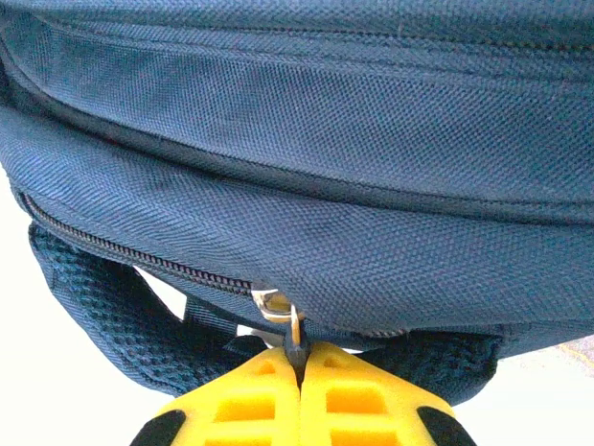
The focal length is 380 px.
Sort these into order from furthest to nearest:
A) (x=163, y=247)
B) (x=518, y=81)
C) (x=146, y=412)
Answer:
(x=146, y=412) → (x=163, y=247) → (x=518, y=81)

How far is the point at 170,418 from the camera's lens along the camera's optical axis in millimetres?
61

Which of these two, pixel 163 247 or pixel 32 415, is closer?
pixel 163 247

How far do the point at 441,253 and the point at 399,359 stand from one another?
36 millimetres

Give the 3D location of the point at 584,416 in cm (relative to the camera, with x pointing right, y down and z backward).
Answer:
(10.1, 6.8, -13.0)

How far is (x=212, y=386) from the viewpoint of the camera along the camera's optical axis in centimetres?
7.2

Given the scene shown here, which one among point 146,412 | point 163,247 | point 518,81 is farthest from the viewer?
point 146,412

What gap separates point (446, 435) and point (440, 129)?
0.05 m

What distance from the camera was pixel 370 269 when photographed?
0.07m

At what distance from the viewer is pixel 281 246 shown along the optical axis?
0.07m

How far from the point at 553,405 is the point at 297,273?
12.3 cm

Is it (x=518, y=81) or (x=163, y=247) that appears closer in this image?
(x=518, y=81)

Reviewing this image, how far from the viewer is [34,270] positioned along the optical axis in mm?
201

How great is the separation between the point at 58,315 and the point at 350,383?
0.18 meters

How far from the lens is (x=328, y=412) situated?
0.06m

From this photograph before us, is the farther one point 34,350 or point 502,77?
point 34,350

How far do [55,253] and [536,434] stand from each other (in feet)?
0.58

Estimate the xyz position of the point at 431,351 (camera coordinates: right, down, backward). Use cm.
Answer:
(3.3, 3.1, -9.1)

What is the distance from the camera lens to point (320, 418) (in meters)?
0.06

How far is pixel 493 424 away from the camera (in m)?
0.14

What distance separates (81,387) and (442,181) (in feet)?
0.67

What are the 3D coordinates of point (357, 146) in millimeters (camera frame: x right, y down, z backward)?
(12, -15, -71)

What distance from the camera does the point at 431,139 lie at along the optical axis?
2.64 inches
